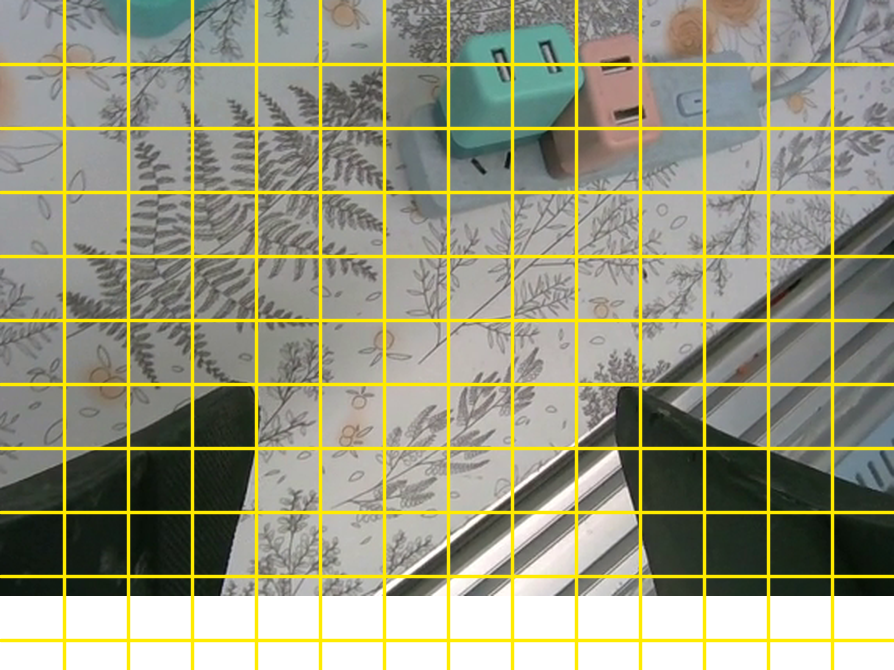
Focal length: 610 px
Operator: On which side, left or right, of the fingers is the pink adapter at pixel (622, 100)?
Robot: right
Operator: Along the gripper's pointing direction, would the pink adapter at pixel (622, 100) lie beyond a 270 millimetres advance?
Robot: no
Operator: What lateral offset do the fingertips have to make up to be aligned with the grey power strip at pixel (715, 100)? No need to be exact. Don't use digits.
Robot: right one hundred thirty millimetres
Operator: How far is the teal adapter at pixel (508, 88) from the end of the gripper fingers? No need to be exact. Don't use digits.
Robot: one hundred eleven millimetres
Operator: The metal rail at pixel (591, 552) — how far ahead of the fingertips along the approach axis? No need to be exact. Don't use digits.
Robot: twenty-one millimetres
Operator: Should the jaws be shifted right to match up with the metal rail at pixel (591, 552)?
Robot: yes
